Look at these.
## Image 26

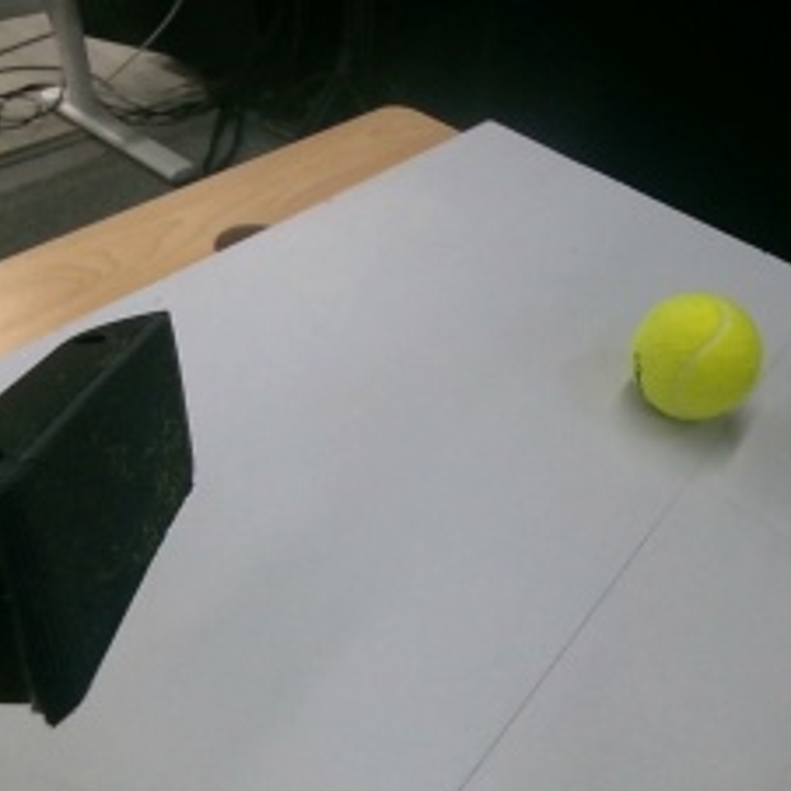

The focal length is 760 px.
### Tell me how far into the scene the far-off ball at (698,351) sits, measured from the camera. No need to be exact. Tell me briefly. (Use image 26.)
373 millimeters.

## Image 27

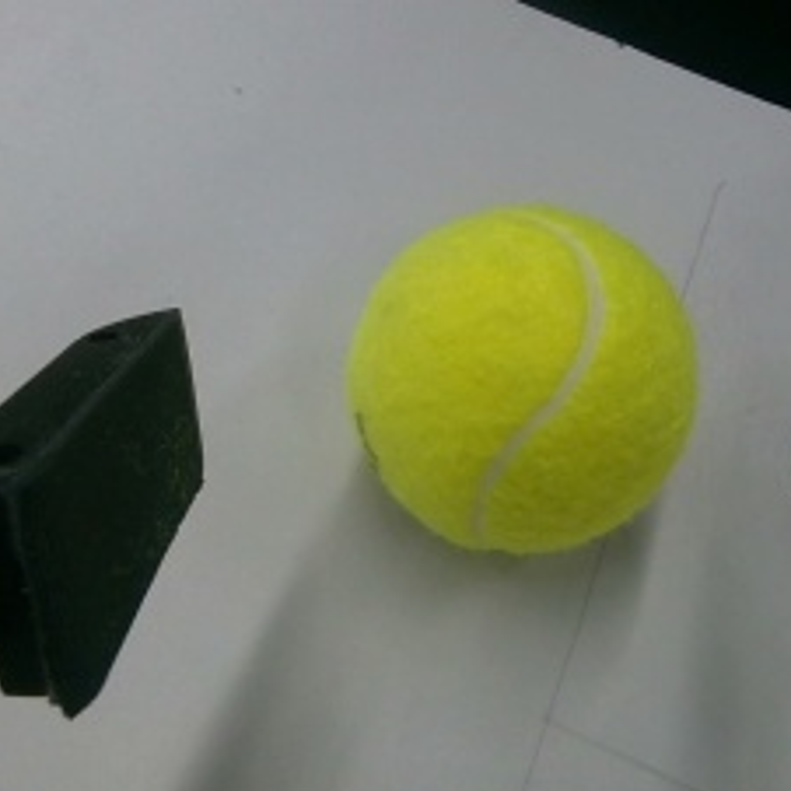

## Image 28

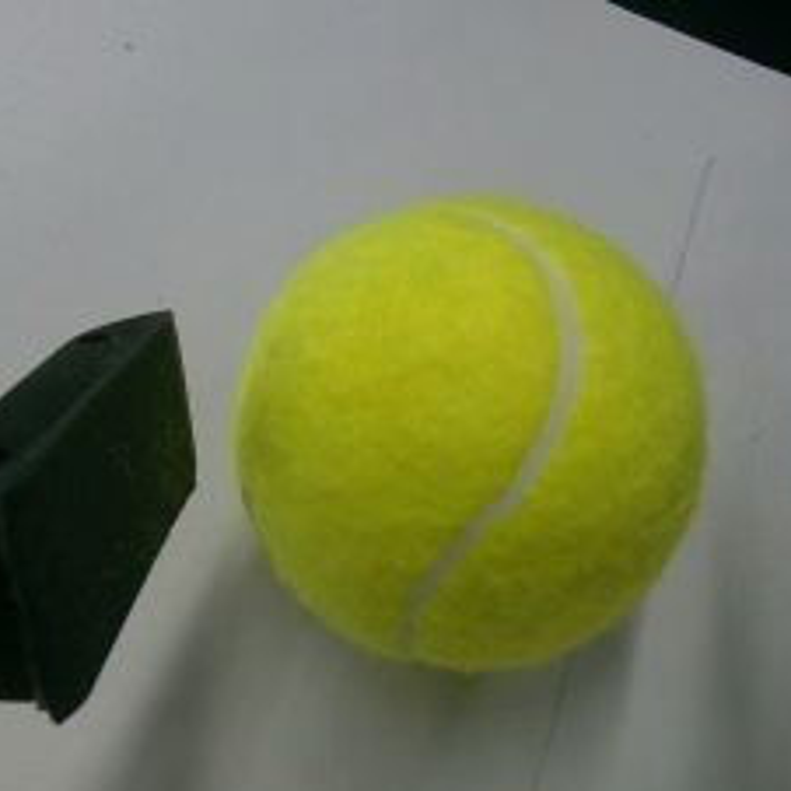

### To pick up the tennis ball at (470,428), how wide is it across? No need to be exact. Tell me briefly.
About 60 millimeters.

